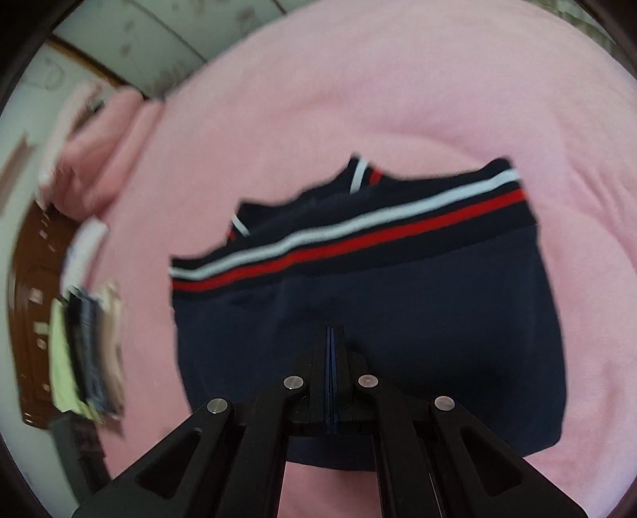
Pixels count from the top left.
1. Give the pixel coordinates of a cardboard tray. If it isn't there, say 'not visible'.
not visible
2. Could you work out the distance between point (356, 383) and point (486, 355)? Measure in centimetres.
9.9
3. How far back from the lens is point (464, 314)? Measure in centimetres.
13.3
